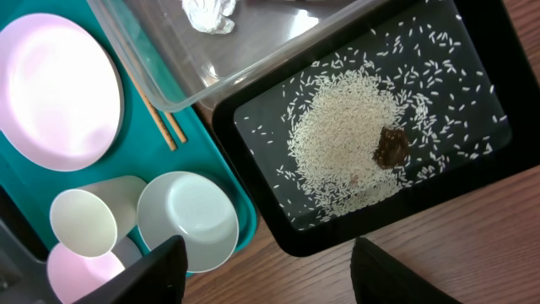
If I poke the large white plate located at column 61, row 84 on its right side, will it slide toward the centre of the photo?
no

If the tissue slid a bit leftward in the camera's view, would the room between it and the gripper become larger or smaller?
larger

